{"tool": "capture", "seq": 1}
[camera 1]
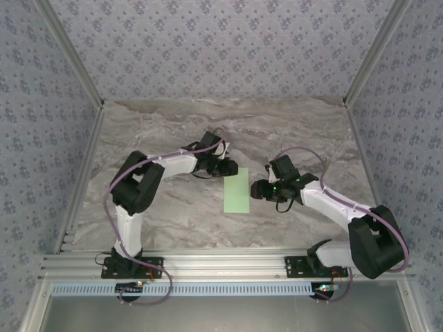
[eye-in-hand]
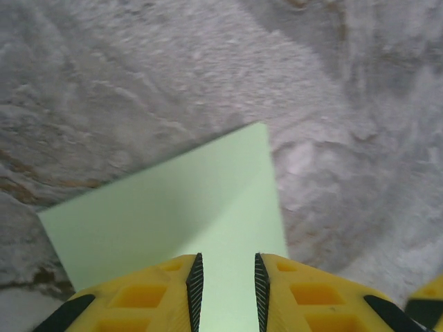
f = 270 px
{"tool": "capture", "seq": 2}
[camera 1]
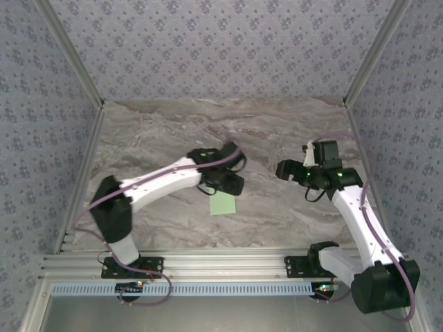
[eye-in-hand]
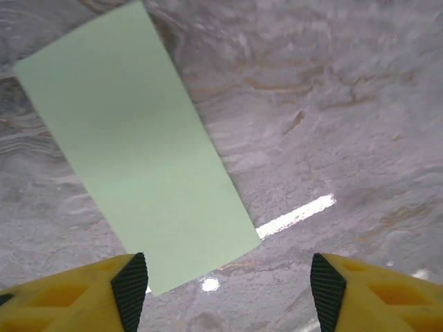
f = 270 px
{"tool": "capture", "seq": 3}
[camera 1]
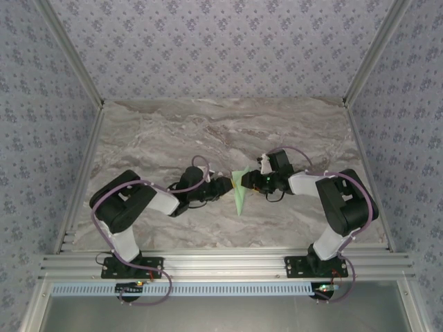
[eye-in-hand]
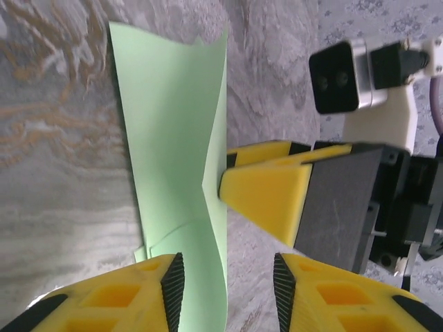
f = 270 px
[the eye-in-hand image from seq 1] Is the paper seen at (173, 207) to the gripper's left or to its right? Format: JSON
{"answer": "left"}
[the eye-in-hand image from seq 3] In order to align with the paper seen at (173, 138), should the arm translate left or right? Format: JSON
{"answer": "left"}
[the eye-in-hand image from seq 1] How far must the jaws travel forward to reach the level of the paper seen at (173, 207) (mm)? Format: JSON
{"answer_mm": 18}
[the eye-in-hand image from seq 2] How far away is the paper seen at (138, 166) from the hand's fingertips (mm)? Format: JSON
{"answer_mm": 126}
